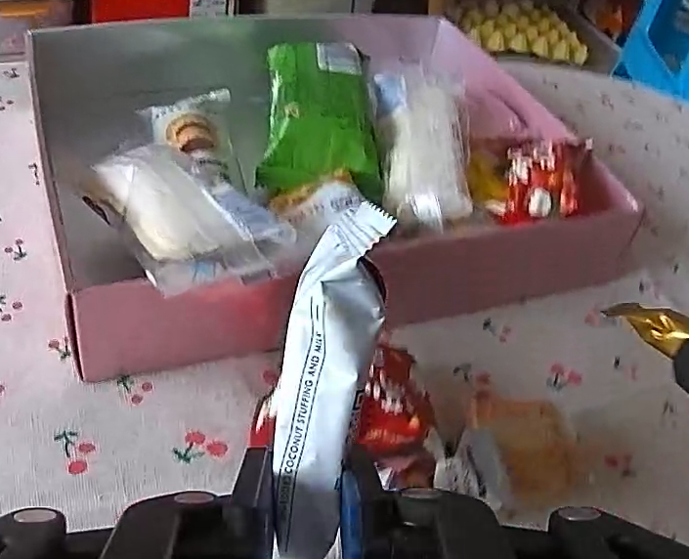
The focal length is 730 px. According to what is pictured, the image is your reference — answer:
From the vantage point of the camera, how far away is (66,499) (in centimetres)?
21.4

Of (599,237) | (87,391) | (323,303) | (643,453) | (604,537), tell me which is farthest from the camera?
(599,237)

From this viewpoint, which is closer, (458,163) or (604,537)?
(604,537)

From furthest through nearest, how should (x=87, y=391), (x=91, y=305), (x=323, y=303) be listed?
1. (x=87, y=391)
2. (x=91, y=305)
3. (x=323, y=303)

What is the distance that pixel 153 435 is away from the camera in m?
0.238

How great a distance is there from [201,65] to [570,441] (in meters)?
0.281

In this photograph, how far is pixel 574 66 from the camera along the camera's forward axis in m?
1.344

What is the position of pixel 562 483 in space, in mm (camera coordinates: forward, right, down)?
(234, 75, 69)

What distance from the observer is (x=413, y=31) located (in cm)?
43.7

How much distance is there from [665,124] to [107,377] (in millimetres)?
436

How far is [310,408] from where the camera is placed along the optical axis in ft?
0.407

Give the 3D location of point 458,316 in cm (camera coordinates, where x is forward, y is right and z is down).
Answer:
(31.2, 4.9, 1.6)

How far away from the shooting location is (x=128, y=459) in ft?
0.752

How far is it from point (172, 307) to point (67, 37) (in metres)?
0.194

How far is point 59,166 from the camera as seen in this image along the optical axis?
1.087 feet

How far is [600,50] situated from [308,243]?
4.458 ft

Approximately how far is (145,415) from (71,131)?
0.181 meters

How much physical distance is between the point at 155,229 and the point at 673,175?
352mm

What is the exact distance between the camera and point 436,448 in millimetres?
237

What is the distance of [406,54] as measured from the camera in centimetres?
44.5

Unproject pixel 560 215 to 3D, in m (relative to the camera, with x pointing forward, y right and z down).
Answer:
(0.311, 0.095, -0.028)

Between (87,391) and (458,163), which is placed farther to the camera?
(458,163)

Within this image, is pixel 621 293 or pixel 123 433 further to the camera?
pixel 621 293
